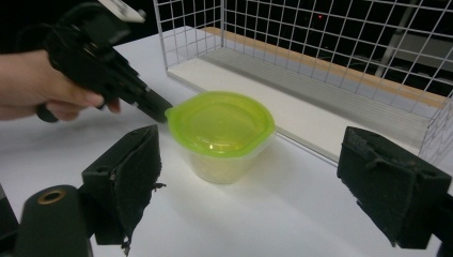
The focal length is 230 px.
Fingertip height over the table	131 mm
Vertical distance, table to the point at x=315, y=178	0 mm
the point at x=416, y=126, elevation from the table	15 mm
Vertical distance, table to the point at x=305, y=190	0 mm
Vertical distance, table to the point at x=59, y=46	126 mm
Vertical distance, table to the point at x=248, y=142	59 mm
